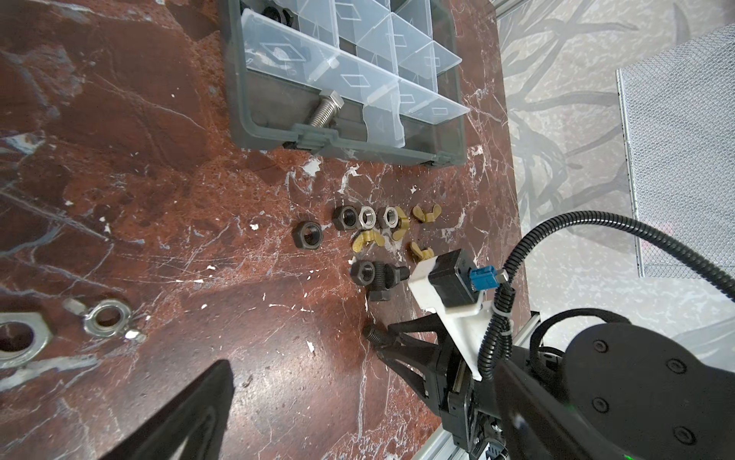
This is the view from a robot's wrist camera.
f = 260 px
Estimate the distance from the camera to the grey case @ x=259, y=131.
Maybe 17.1 cm.
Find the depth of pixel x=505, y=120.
60.8 cm, roughly.
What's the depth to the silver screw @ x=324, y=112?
24.4 cm or so.
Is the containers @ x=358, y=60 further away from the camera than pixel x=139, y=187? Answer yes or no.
yes
